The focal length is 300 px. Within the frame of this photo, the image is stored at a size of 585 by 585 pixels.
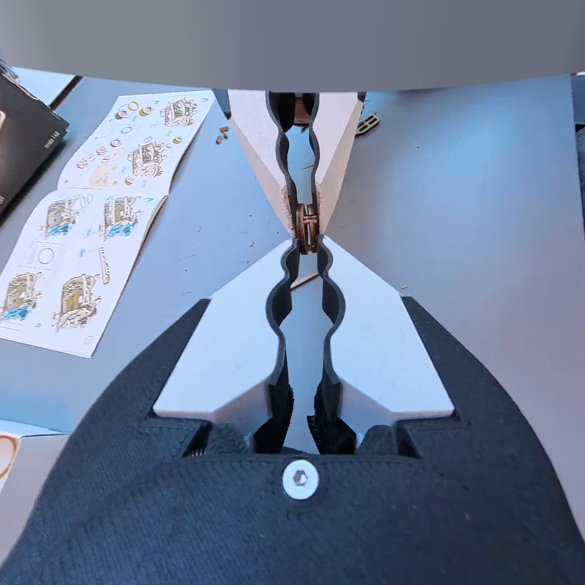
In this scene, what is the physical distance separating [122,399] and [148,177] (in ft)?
0.95

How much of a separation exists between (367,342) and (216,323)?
0.139 ft

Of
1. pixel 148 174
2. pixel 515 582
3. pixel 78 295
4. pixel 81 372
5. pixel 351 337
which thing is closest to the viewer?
pixel 515 582

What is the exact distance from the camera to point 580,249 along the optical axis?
18.1cm

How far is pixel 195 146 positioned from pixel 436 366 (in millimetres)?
322

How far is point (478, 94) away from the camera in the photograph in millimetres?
246

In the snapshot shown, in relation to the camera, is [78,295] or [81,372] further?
[78,295]

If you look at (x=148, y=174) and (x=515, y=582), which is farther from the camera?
(x=148, y=174)

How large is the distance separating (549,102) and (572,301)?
176 millimetres

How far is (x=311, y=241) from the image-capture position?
149mm

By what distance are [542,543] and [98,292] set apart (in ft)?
0.98

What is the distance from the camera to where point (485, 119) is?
0.770 feet

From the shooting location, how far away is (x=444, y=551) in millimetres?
45

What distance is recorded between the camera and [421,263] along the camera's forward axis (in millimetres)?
205

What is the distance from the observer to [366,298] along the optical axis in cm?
9.4

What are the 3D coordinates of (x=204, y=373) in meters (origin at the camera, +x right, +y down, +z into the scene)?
(-0.021, 0.019, 0.076)

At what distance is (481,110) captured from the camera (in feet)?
0.78

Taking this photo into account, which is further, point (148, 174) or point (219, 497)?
point (148, 174)

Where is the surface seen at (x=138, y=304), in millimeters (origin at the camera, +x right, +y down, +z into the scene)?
(-122, 8, 253)

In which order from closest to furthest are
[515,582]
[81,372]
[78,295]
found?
[515,582] → [81,372] → [78,295]

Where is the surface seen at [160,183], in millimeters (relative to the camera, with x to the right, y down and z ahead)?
(-127, -108, 296)

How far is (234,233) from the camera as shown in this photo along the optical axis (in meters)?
0.26

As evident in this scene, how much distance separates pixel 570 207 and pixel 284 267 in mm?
214
